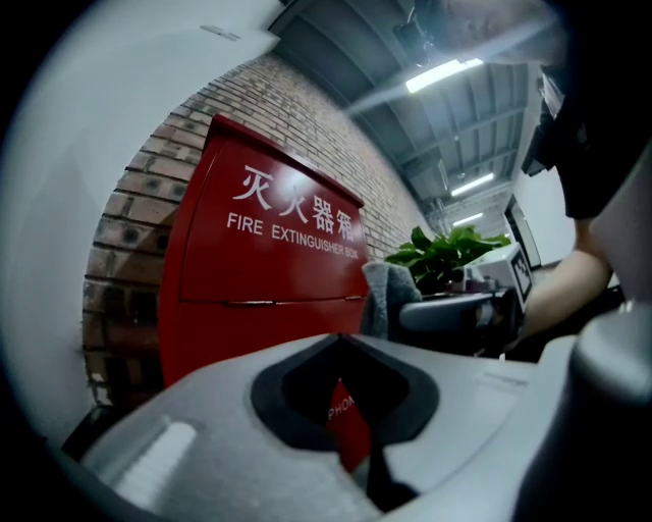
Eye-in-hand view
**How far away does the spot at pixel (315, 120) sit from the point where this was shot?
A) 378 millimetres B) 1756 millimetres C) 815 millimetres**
C) 815 millimetres

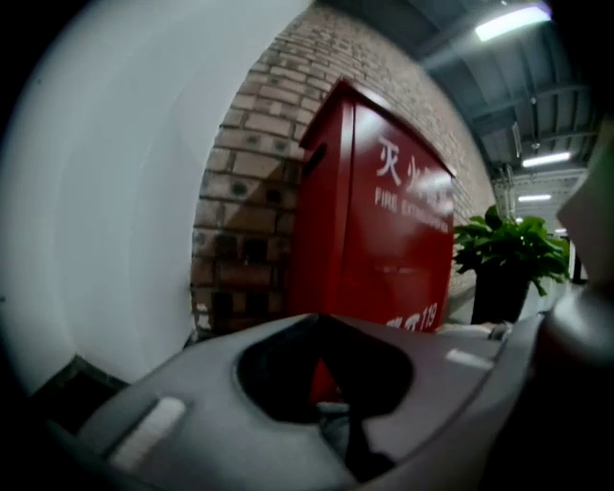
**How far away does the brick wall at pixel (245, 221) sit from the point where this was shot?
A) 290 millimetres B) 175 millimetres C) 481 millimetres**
A) 290 millimetres

